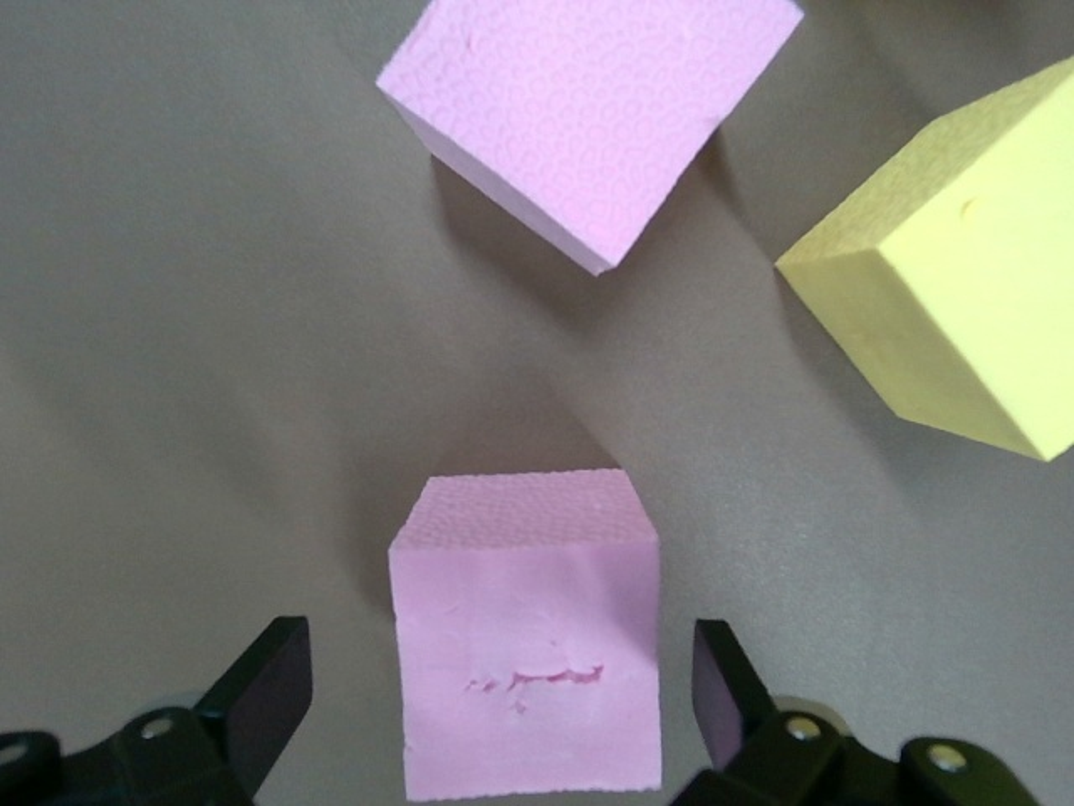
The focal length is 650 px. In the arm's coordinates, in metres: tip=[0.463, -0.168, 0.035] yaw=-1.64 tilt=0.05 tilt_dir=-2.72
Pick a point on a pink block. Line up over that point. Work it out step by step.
Pink block: at (524, 637)
Spot straight below the gripper: (501, 656)
Offset right in the picture ≈ 0.006 m
Offset up in the picture ≈ 0.013 m
Picture right, in the arm's axes = (cos(yaw), sin(yaw)) = (cos(-1.64), sin(-1.64)) = (-0.069, -0.998)
Picture up, in the arm's axes = (-sin(yaw), cos(yaw)) = (0.998, -0.069)
Move = offset right × picture right + offset up × picture up = 0.006 × (-0.069, -0.998) + 0.013 × (0.998, -0.069) = (0.013, -0.007) m
Goal = tip + move = (0.463, -0.168) + (0.013, -0.007) = (0.476, -0.175) m
Length of the move = √(0.013² + (-0.007)²) = 0.015 m
Already lined up (within 0.02 m)? 0.015 < 0.02, so yes
